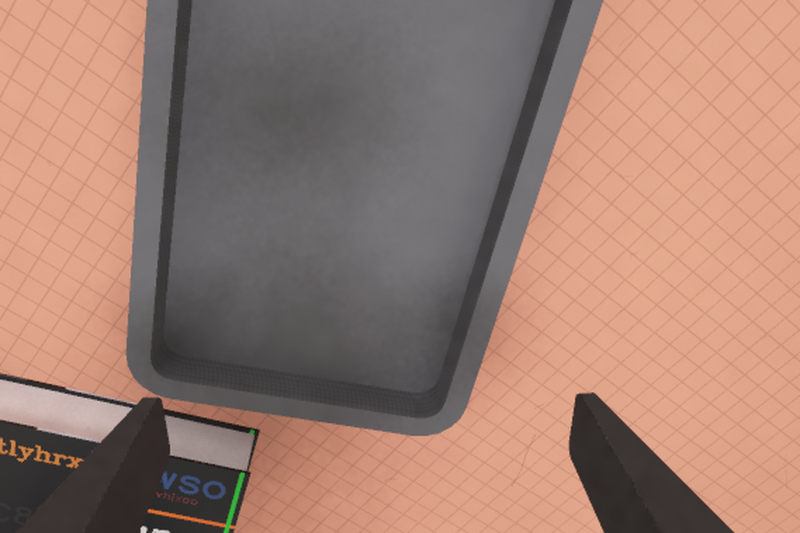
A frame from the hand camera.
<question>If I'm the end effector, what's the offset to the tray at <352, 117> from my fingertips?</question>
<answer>left: 0.2 inches; up: 1.5 inches; forward: 3.5 inches</answer>
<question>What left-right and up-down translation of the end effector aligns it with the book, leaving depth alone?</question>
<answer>left: 4.8 inches; down: 2.9 inches</answer>
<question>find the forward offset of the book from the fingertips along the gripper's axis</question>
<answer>approx. 2.7 inches</answer>
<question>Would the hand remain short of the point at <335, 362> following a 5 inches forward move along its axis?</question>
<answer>no</answer>
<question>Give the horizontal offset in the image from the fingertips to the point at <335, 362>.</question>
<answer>left: 0.4 inches</answer>
